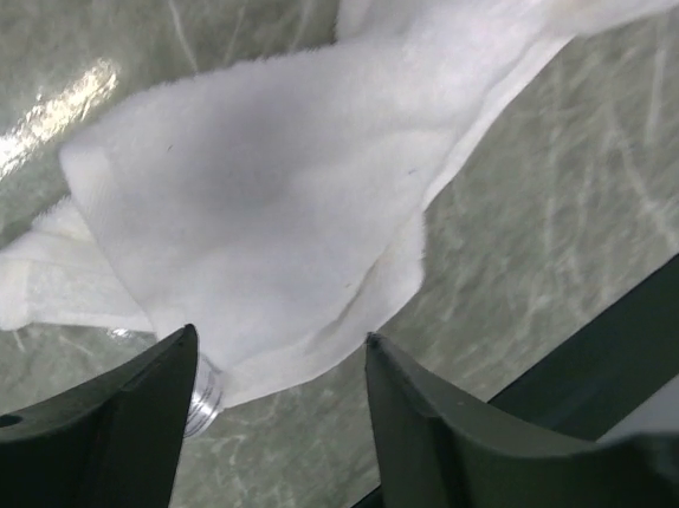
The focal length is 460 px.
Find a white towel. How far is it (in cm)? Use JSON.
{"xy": [249, 200], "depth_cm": 24.0}
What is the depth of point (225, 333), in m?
0.263
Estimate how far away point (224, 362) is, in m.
0.271
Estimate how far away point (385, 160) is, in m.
0.249
